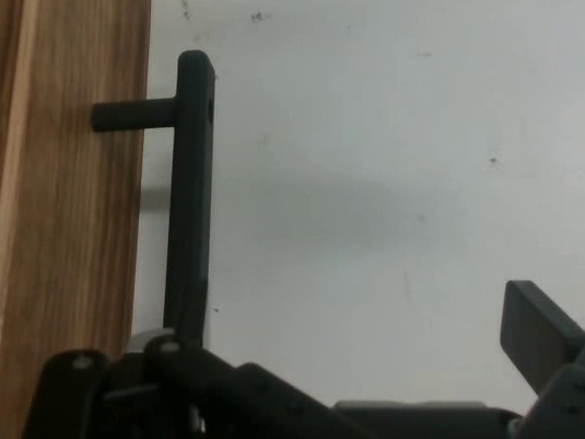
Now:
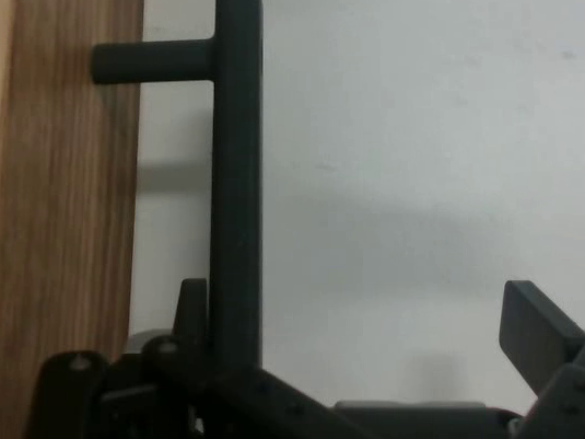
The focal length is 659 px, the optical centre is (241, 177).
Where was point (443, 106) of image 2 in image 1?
out of view
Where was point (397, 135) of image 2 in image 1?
out of view
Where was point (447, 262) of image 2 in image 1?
out of view
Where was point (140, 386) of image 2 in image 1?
on the gripper
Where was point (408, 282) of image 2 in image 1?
out of view
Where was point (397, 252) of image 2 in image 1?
out of view
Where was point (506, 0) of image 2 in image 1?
out of view
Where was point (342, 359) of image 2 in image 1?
out of view
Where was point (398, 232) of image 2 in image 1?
out of view
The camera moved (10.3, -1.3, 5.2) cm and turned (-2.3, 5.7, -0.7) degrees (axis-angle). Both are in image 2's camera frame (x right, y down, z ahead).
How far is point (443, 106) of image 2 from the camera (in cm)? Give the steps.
In image 1: out of view, so can't triangulate
Estimated depth ≈ 27.0 cm
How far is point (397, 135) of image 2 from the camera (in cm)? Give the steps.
In image 1: out of view, so can't triangulate
Estimated depth ≈ 27.0 cm
